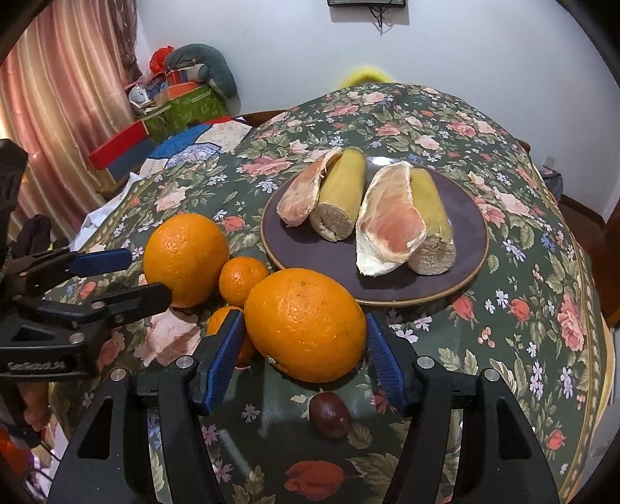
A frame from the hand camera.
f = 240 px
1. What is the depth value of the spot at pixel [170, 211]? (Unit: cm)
About 23.1 cm from the camera.
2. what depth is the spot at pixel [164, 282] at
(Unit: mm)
Its depth is about 130 mm.
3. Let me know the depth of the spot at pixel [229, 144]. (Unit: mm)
Roughly 804 mm.
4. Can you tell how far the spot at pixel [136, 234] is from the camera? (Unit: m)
The spot at pixel [136, 234] sits about 0.212 m away.
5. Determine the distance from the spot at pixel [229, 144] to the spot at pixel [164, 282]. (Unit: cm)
Straight line: 82.8 cm.
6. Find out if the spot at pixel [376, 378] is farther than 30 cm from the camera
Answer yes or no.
No
